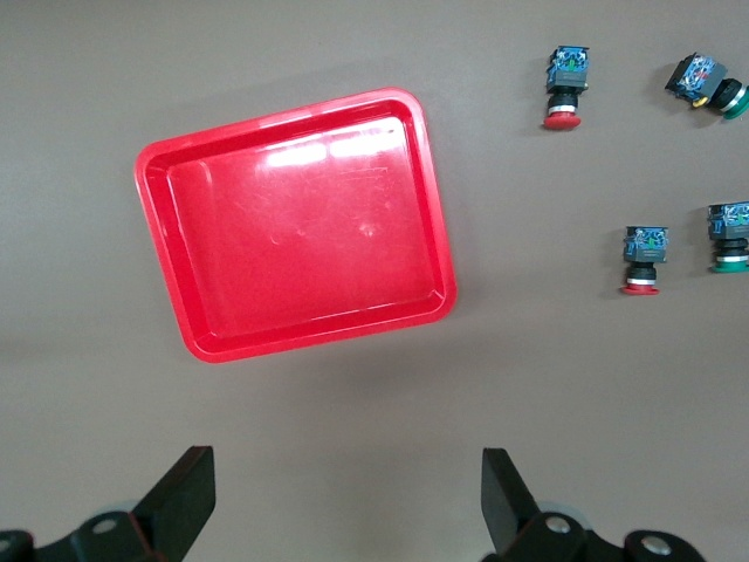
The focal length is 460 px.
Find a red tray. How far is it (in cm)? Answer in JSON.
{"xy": [291, 223], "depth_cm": 53.8}
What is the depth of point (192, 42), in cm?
50.4
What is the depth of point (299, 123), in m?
0.499
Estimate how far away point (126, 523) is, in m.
0.104
